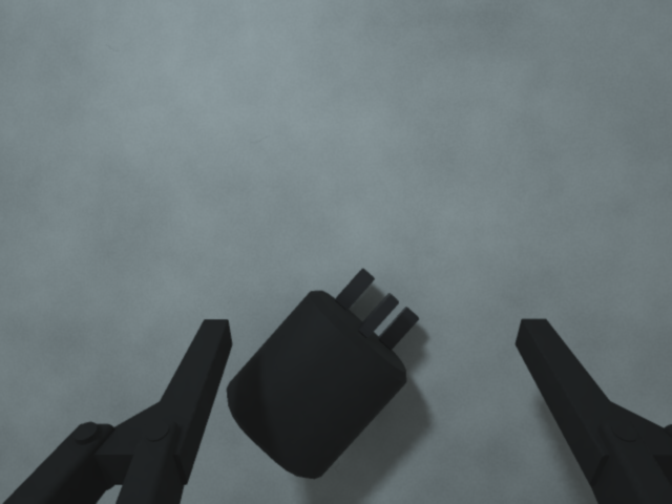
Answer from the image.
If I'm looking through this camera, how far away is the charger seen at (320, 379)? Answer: About 13.2 centimetres
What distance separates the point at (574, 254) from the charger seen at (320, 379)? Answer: About 11.1 centimetres
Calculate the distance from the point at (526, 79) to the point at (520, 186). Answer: About 4.2 centimetres
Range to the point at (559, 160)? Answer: About 16.8 centimetres
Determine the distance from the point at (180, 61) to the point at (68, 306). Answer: About 11.2 centimetres
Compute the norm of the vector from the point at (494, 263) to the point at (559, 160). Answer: About 4.8 centimetres
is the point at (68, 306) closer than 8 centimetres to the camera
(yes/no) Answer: No
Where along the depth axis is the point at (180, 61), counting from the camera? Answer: About 17.7 centimetres
